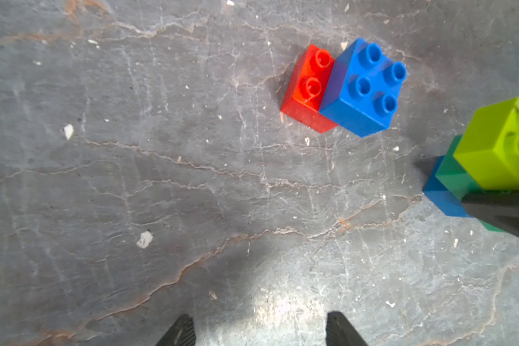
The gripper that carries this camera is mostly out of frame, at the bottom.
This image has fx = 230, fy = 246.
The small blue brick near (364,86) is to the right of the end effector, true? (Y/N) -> Y
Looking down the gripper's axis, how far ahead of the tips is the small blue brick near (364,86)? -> That'd be 0.057 metres.
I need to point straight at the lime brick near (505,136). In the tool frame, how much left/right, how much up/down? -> To line the gripper up with the lime brick near (505,136) in its own frame, it should move 0.123 metres to the right and 0.062 metres up.
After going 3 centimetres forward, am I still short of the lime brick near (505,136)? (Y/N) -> Y
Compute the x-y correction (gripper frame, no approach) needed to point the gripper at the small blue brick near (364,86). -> It's 0.050 metres to the right and 0.083 metres up in the gripper's frame.
